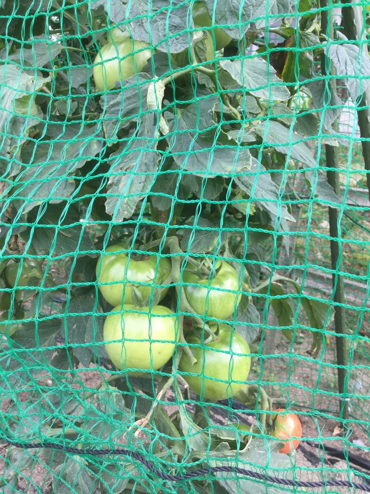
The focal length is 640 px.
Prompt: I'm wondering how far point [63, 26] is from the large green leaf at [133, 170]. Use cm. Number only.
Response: 30.3

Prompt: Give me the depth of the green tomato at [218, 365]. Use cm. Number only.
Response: 64.8

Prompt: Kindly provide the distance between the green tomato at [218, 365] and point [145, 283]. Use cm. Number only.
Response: 11.3

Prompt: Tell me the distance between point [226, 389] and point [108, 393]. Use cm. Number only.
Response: 12.4

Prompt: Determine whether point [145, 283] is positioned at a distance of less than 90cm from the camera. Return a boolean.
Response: True

